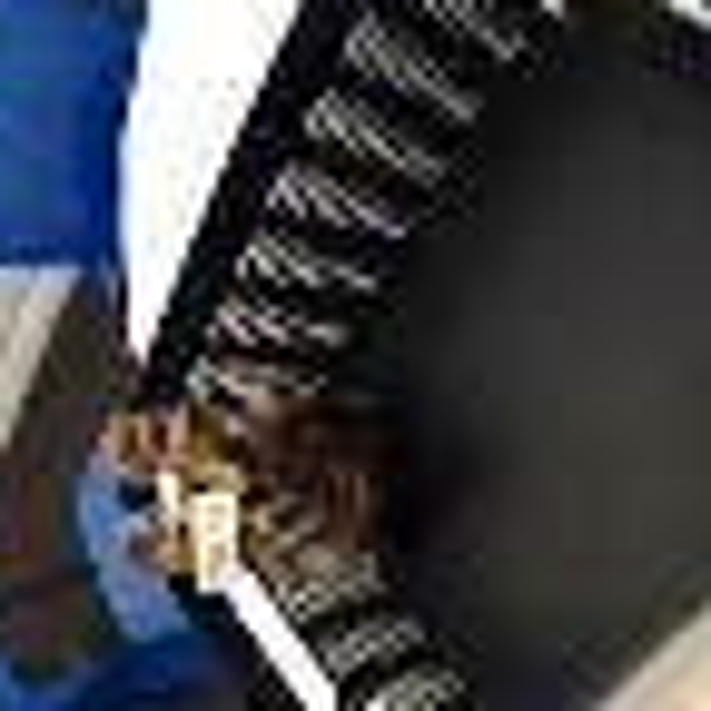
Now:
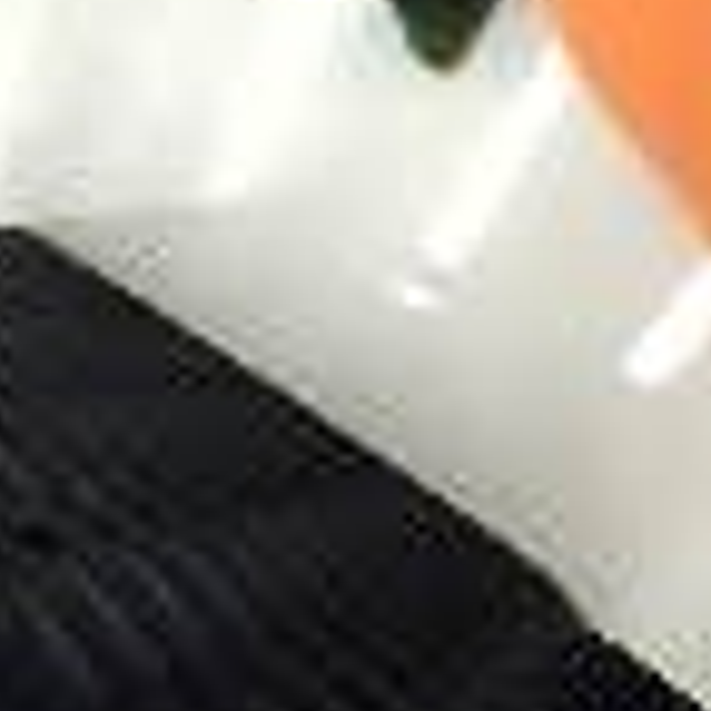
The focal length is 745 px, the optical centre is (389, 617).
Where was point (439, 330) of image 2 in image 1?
out of view
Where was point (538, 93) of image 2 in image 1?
out of view
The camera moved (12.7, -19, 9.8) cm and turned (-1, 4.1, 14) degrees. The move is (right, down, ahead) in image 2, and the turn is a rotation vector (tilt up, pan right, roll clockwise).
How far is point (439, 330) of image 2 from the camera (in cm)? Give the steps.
Same point in image 1: out of view, so can't triangulate
Estimated depth ≈ 14.8 cm
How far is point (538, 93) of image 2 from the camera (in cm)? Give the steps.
Same point in image 1: out of view, so can't triangulate
Estimated depth ≈ 11.8 cm
